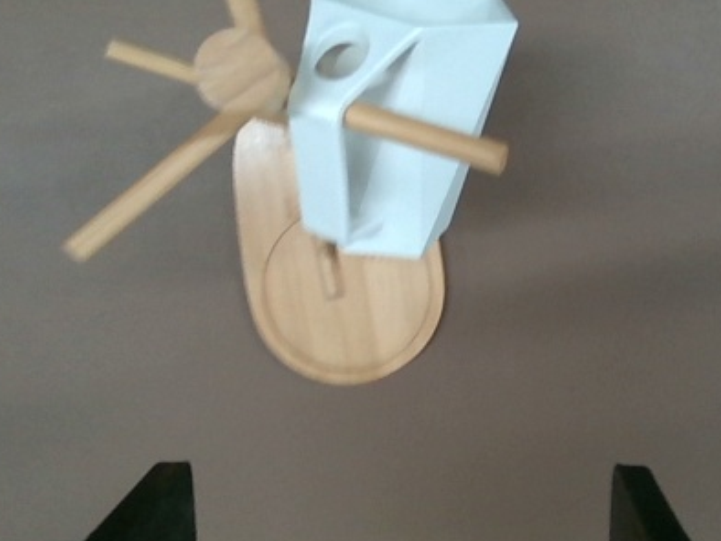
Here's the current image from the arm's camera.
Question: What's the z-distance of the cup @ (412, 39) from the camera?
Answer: 24.0 cm.

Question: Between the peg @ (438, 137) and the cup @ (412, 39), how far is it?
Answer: 4.2 cm.

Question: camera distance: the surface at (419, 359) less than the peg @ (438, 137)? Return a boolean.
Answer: False

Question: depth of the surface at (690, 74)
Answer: 48.3 cm.

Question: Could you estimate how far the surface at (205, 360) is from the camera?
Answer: 53.0 cm.

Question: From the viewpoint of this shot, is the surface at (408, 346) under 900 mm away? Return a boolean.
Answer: True

